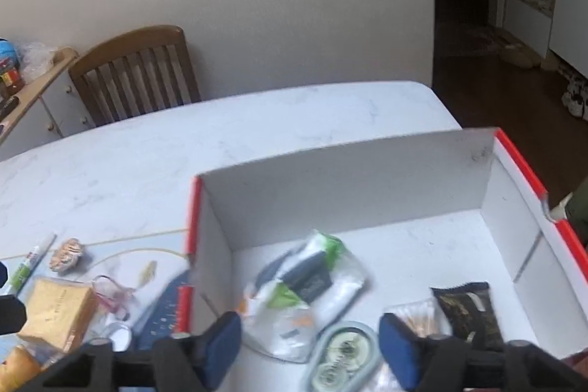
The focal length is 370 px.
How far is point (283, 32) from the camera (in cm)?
113.7
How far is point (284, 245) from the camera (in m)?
0.385
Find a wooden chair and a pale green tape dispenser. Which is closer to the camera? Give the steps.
Wooden chair: at (135, 72), depth ≈ 112.6 cm
Pale green tape dispenser: at (339, 362), depth ≈ 28.4 cm
Depths: 28.4 < 112.6
Closer to the camera: pale green tape dispenser
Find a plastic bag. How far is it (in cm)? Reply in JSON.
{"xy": [304, 286], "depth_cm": 30.5}
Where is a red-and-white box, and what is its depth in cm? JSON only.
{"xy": [564, 236], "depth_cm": 22.8}
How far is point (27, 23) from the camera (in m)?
0.889
